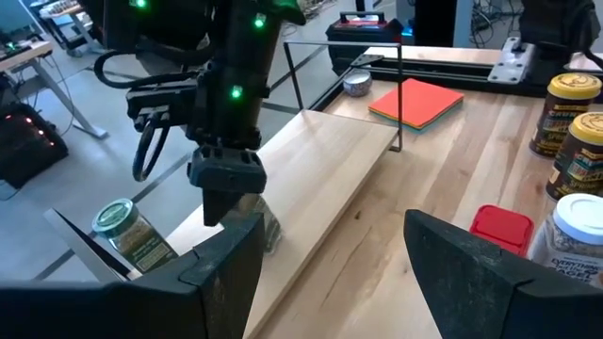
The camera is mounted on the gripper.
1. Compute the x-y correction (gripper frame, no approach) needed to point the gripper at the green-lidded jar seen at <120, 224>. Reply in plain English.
The sideways and vertical offset from the gripper's axis to the green-lidded jar seen at <120, 224> is 0.198 m left and 0.101 m down.
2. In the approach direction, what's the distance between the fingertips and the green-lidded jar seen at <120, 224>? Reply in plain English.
The axial distance from the jaws to the green-lidded jar seen at <120, 224> is 0.175 m.
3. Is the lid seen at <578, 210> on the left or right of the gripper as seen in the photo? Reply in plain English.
The lid seen at <578, 210> lies to the gripper's right.
